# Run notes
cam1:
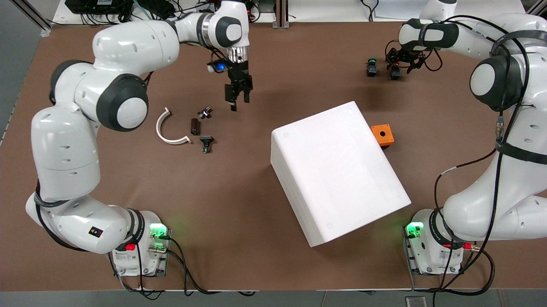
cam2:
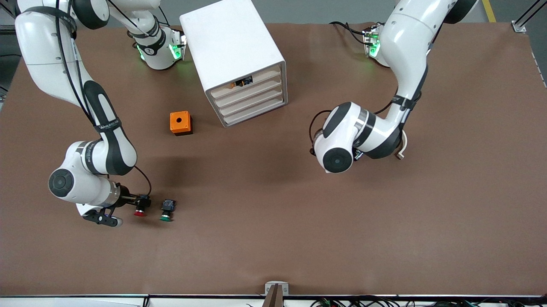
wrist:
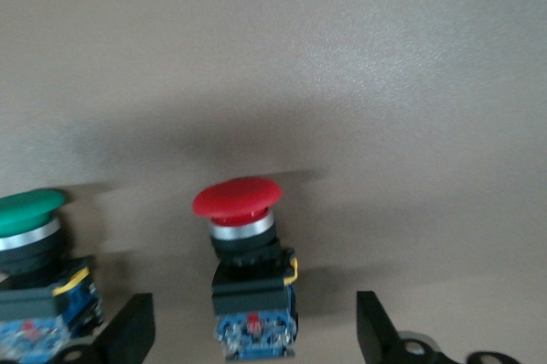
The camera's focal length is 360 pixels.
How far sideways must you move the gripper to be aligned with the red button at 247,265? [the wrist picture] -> Left by 0.3 cm
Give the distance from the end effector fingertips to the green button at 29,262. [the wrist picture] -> Approximately 10.3 cm
